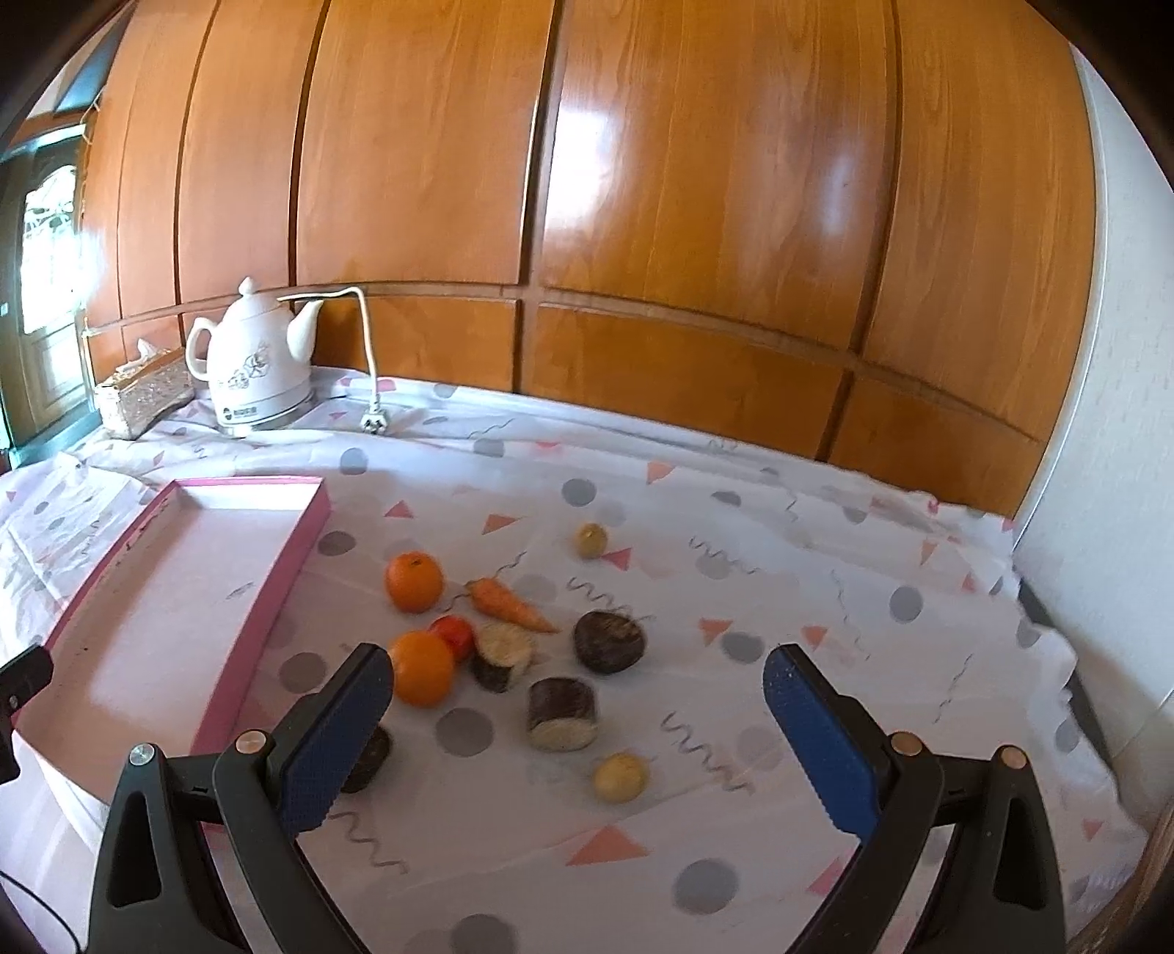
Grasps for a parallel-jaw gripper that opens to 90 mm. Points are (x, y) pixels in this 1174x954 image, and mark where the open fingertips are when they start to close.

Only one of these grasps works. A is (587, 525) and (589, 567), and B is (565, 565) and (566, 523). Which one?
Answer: A

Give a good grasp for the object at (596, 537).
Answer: [[553, 545], [625, 547]]

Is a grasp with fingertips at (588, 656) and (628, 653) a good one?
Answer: No

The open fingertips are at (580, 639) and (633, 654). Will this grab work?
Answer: No

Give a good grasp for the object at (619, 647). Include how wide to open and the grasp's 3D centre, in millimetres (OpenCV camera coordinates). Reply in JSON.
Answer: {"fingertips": [[556, 633], [658, 660]], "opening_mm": 67, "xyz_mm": [18, 85, 273]}

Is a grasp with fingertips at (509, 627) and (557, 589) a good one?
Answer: No

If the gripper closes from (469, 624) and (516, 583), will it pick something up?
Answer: Yes

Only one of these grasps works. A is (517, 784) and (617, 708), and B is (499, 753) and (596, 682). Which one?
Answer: B

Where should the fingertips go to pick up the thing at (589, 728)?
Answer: [[506, 718], [610, 722]]

